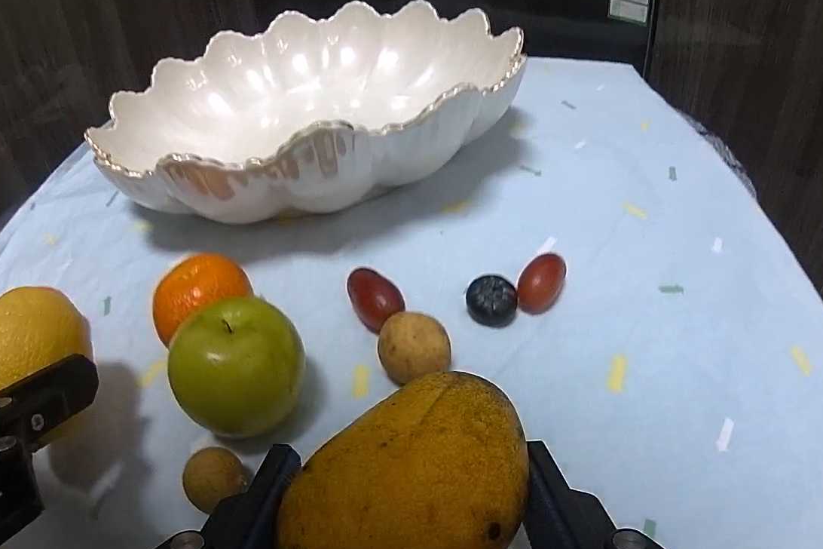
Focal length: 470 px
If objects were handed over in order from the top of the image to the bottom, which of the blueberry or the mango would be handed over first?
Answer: the blueberry
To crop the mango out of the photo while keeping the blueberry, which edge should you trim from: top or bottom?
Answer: bottom
